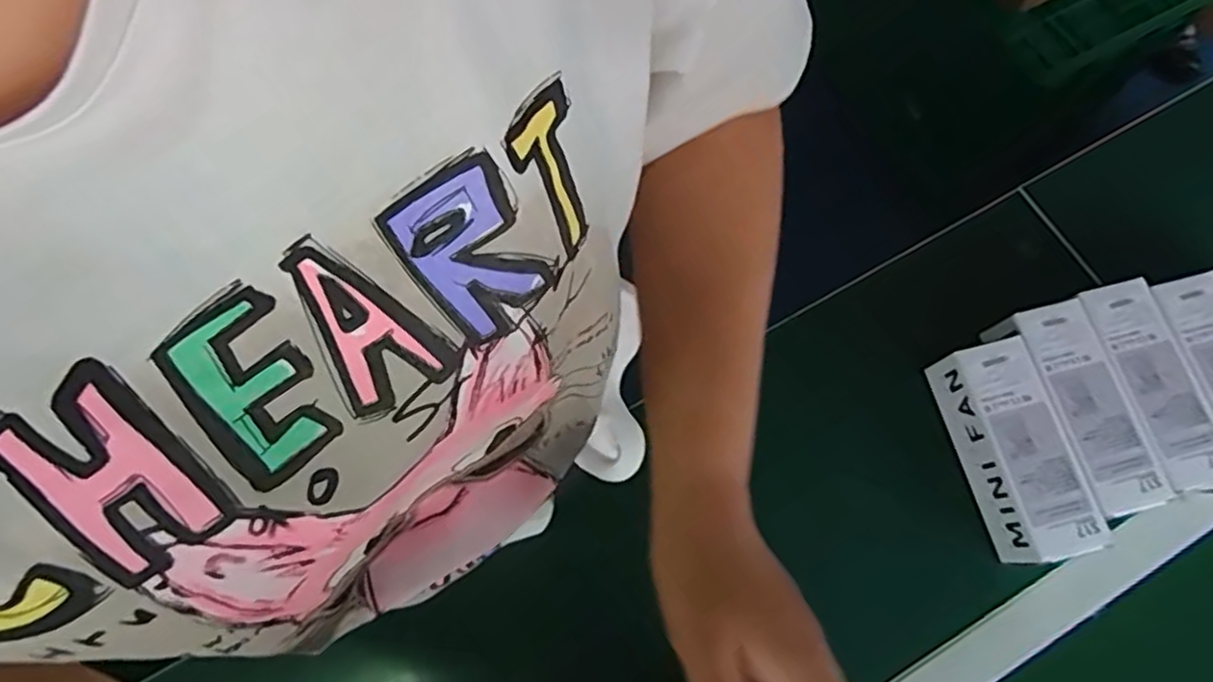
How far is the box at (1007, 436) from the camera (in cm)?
57.4
